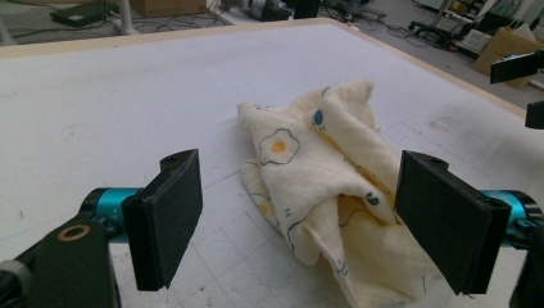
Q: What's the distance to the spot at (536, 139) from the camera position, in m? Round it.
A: 0.34 m
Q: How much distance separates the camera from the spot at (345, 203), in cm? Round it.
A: 16 cm
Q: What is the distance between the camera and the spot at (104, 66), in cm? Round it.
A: 28 cm
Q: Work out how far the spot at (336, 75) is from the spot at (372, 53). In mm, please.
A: 134 mm
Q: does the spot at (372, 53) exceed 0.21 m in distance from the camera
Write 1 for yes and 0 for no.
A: 1
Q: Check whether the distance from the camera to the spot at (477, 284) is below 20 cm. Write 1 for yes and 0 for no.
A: 1
